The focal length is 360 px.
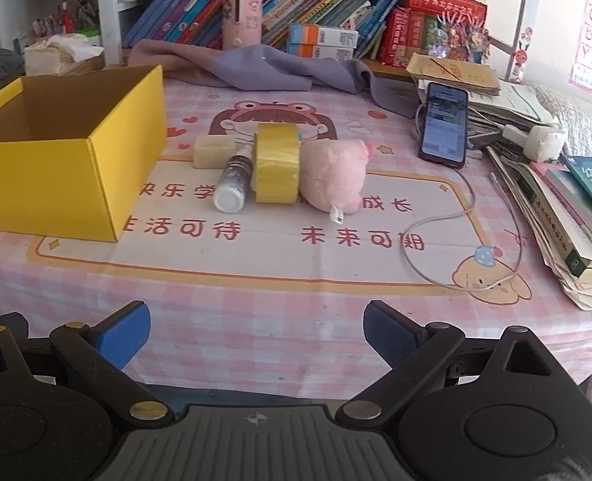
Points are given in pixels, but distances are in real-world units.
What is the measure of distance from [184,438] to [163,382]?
419 millimetres

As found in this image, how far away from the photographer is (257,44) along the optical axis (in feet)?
2.113

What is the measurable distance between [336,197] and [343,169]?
0.030 metres

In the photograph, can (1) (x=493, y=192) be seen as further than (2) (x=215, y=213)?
Yes

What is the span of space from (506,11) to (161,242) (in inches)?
42.69

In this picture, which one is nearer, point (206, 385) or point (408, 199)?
point (206, 385)

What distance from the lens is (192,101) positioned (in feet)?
1.980

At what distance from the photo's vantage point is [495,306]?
1.074 feet

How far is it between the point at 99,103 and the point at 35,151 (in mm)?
213

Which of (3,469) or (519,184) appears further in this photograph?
(519,184)

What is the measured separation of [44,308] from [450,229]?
0.467 m

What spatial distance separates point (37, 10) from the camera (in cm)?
75.5

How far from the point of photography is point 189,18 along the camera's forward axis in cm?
70.5

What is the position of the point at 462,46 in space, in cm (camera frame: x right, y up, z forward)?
(39.7, 43.4, 68.7)

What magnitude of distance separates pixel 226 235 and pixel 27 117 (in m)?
0.392

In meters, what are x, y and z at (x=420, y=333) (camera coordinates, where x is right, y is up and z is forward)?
(0.036, -0.027, 0.098)

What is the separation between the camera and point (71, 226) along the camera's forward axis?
0.315 metres

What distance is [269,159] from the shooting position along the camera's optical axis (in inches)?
13.93

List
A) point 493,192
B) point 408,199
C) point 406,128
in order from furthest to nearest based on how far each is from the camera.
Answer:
point 406,128 > point 493,192 > point 408,199

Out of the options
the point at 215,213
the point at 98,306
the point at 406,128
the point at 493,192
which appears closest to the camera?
the point at 98,306

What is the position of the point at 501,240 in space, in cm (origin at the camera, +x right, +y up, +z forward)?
(25.8, -0.3, 40.4)

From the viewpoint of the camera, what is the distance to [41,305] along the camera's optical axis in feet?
1.022

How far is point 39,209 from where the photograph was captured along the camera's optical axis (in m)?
0.298
